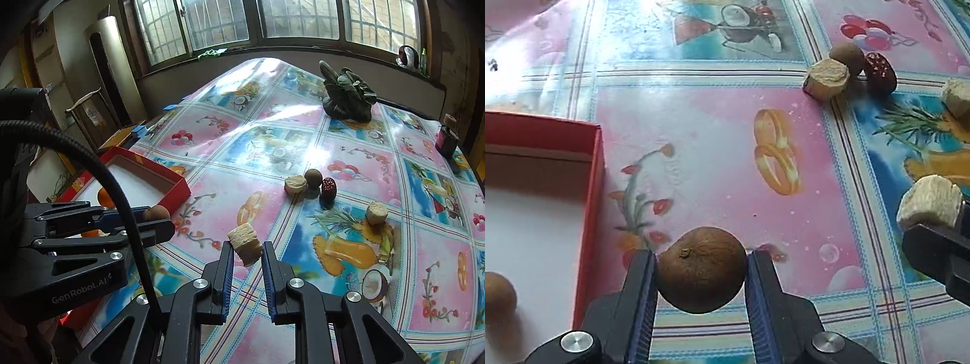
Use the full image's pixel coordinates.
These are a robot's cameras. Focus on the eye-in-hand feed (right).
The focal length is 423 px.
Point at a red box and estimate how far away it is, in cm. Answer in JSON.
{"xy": [595, 196], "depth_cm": 17.4}
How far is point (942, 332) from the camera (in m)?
0.17
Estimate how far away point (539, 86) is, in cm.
23.2
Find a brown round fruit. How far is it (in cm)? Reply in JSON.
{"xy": [702, 270], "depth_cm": 11.1}
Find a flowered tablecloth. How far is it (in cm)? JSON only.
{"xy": [704, 142], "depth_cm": 21.8}
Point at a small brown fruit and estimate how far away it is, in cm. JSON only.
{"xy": [490, 296], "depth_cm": 14.0}
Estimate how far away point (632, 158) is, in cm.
20.9
